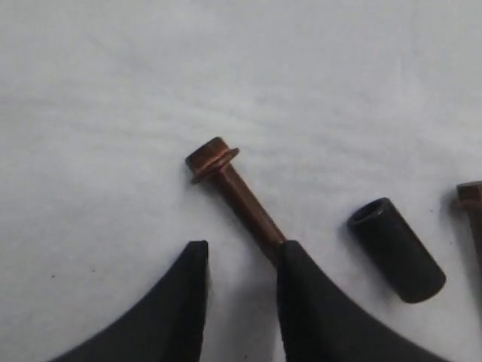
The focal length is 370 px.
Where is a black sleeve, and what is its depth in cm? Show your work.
Pixel: (395, 249)
Edges: (376, 267), (417, 236)
Size in pixels = √((417 − 376)² + (267 − 236)²) = 51 px
Physical size ≈ 1.8 cm
Depth = focal length × physical size / size in pixels = 370 × 1.8 / 51 = 13.1 cm
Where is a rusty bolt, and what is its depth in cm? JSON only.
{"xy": [225, 185], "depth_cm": 12.2}
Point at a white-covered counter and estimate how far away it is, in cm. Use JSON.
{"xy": [114, 90], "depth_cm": 13.0}
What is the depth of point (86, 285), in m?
0.118
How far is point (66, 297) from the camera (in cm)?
11.6
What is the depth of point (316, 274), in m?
0.089
